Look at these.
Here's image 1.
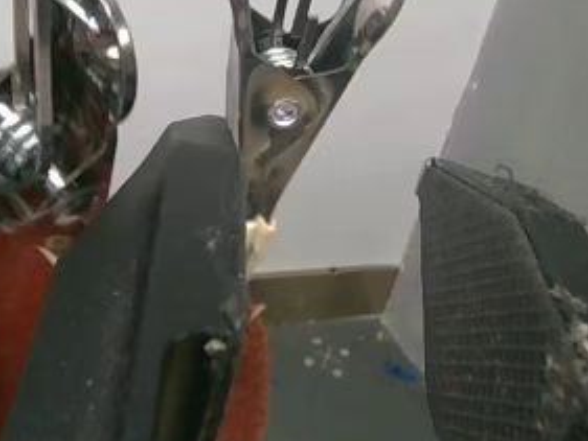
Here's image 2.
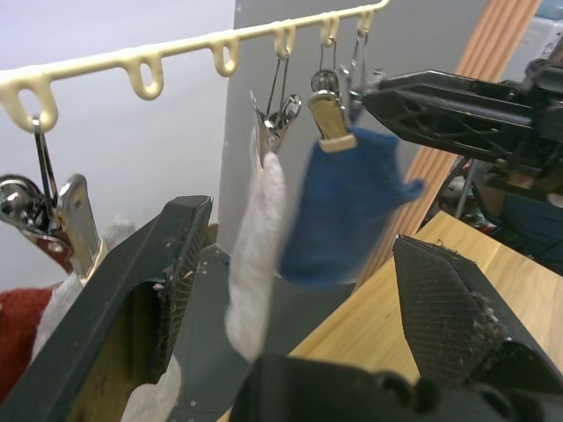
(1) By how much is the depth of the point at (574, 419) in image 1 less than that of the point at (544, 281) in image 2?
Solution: 15.9 in
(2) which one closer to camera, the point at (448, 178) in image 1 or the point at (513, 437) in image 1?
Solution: the point at (513, 437) in image 1
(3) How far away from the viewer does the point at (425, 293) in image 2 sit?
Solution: 3.4 in
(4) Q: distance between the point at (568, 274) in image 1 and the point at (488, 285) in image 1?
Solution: 0.3 in
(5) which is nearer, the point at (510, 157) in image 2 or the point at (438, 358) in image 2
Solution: the point at (438, 358) in image 2
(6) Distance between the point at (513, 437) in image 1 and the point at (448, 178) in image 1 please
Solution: 1.4 in
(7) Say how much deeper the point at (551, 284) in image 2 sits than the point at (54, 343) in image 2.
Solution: 16.2 in
